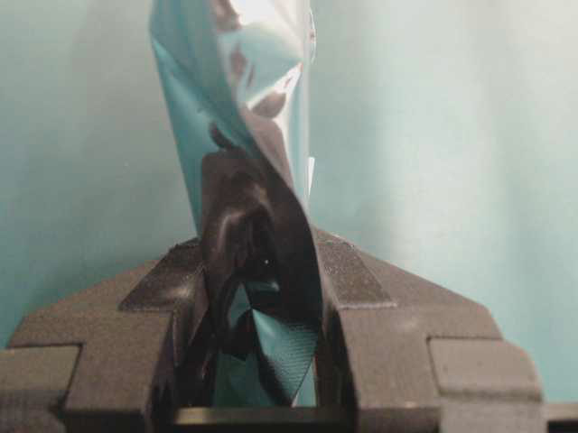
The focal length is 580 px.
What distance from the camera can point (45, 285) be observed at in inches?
6.26

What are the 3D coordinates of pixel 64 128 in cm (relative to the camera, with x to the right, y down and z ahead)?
(-6.5, -2.6, 17.4)

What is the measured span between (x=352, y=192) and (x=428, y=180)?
25 mm

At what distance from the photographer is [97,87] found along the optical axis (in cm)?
17.9

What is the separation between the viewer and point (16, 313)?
6.12 inches

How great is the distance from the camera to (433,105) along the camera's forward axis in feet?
0.63

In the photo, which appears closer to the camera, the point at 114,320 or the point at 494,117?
the point at 114,320

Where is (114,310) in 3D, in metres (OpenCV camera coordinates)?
(-0.028, 0.017, 0.097)

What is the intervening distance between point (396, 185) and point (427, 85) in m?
0.04

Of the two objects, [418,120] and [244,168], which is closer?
[244,168]

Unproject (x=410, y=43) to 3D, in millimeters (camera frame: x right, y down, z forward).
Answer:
(46, -59, 199)

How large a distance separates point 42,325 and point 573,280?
0.15m

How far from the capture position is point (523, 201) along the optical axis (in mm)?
183

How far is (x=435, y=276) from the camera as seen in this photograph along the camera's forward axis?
17.2cm

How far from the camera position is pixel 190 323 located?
0.356ft

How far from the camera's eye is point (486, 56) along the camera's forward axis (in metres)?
0.20

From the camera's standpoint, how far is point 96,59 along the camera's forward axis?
7.18 inches

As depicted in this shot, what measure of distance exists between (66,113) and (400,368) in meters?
0.13

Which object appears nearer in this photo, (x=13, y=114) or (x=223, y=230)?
(x=223, y=230)

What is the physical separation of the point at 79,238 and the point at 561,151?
0.16m

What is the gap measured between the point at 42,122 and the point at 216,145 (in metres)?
0.09
